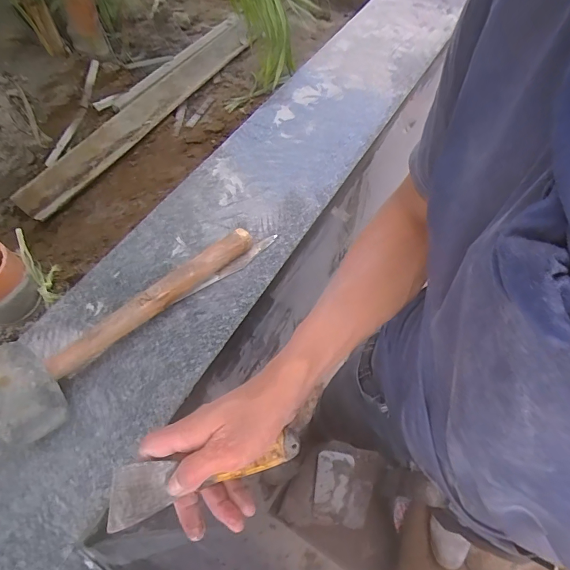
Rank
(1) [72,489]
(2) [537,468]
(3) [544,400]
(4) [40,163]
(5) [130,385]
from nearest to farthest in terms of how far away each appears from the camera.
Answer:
(3) [544,400] → (2) [537,468] → (1) [72,489] → (5) [130,385] → (4) [40,163]

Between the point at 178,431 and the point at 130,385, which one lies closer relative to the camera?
the point at 178,431

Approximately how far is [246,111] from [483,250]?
77.1 centimetres

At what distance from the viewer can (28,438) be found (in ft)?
1.198

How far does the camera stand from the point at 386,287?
38.1 cm

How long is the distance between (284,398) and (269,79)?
0.692 metres

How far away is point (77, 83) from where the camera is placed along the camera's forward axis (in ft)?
2.471

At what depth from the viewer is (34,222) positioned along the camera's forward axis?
26.77 inches

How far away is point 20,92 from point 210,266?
23.69 inches

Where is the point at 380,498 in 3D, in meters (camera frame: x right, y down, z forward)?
(0.358, 0.803, 1.471)

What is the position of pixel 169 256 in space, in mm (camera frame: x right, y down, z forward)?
(-156, -39, 513)

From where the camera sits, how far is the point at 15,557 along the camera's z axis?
34.5cm

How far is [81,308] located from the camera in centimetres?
46.5

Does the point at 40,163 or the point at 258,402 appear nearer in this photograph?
the point at 258,402

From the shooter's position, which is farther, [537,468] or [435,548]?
[435,548]

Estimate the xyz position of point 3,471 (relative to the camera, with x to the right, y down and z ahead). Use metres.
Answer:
(-0.278, 0.184, 0.378)

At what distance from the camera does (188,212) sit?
0.553 meters

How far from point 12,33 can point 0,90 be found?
0.352 ft

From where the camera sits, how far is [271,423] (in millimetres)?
321

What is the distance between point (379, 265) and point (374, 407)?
0.914 feet

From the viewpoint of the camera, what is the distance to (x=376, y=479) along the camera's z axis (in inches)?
59.36

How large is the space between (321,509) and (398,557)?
284mm

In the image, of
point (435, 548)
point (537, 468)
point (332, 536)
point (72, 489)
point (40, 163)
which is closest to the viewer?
point (537, 468)
